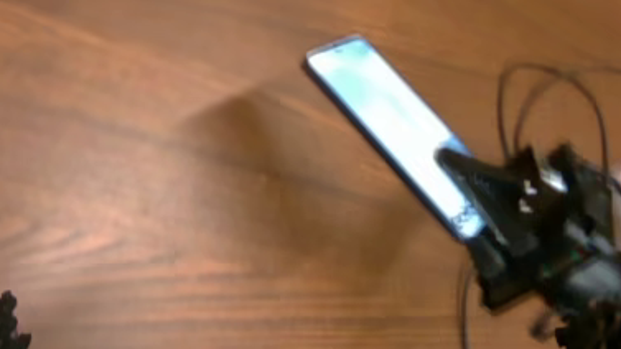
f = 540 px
(1) Operator check: the phone at (354,74) left or right of TCP?
Solution: right
(2) After a 180 mm push forward along its pointing axis, is the end effector still shy of the phone at (354,74)?
Solution: Yes
